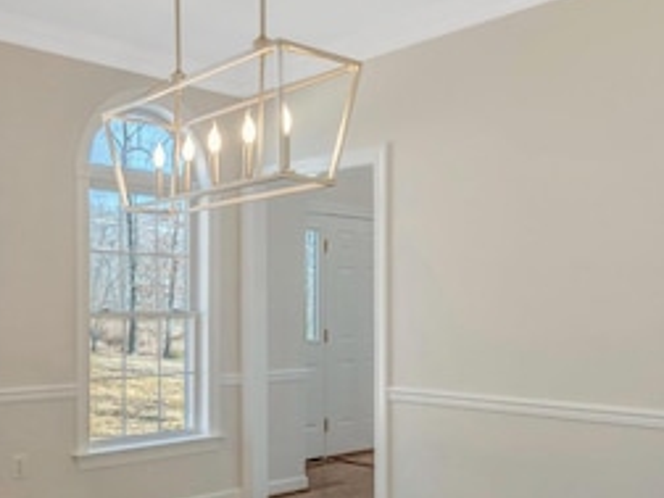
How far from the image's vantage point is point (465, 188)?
13.6 ft

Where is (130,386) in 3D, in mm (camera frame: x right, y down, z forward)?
(-1190, 807, 4405)

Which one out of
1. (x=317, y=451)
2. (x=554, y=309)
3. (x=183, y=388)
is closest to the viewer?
(x=554, y=309)

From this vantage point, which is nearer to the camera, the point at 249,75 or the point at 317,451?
the point at 249,75

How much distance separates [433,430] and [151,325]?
1.71 meters

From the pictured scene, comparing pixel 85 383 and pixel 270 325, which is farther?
pixel 270 325

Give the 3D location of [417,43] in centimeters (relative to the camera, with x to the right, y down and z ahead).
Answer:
(40, -104, 433)

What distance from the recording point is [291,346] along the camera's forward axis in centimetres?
549

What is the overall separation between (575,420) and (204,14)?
2.64 meters

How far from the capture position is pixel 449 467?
4.10 metres

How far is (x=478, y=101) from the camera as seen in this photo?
4116 millimetres

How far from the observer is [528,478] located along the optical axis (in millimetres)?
3842

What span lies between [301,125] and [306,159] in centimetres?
23

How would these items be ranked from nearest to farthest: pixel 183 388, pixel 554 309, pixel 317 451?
pixel 554 309
pixel 183 388
pixel 317 451

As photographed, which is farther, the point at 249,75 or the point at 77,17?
the point at 249,75

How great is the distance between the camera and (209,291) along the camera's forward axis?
4.82 m

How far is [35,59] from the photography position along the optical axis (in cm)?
397

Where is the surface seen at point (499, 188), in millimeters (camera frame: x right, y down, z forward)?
(755, -271, 4022)

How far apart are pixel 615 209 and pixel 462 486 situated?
1.50 metres

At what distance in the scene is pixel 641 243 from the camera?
360cm

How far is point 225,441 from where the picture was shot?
483cm

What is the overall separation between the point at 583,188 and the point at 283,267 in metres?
2.31

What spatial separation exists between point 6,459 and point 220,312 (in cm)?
164
